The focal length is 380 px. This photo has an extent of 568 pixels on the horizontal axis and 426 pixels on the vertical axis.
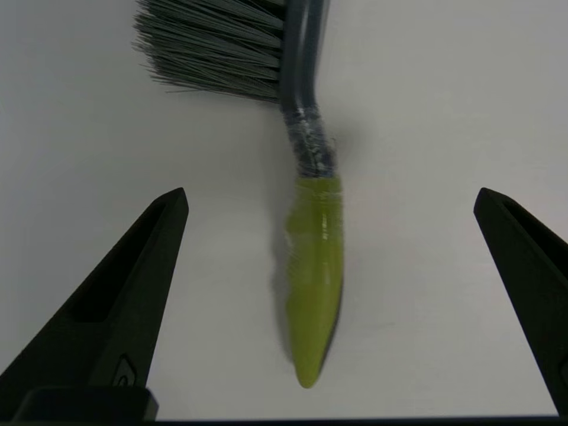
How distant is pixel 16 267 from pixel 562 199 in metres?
0.306

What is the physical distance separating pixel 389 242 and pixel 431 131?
61 millimetres

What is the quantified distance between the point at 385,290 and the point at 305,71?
0.397ft

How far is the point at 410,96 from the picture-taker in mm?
186

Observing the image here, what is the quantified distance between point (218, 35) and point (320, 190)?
0.249 feet

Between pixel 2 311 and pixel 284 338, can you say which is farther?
pixel 2 311

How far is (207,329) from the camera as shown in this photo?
22.4 cm

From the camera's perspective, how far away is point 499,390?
20.8 cm

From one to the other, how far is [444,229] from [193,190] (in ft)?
0.444

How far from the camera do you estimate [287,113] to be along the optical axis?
16.5cm

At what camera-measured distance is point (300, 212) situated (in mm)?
175

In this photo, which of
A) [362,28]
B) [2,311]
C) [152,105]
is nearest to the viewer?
[362,28]

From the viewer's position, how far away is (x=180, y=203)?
0.112m

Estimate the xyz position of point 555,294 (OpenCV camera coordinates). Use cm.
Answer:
(5.8, 1.8, 7.8)

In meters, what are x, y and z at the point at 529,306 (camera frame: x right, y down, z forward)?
(0.060, 0.023, 0.088)

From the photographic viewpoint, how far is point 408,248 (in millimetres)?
200

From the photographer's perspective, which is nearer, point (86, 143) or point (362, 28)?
point (362, 28)

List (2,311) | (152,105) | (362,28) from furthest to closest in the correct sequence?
(2,311) → (152,105) → (362,28)

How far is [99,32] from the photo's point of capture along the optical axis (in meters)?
0.202

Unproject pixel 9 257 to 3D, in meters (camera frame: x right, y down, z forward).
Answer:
(-0.161, 0.026, 0.232)

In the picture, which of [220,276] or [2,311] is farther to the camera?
[2,311]

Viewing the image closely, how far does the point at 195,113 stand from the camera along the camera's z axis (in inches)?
7.97

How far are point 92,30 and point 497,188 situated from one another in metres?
0.223
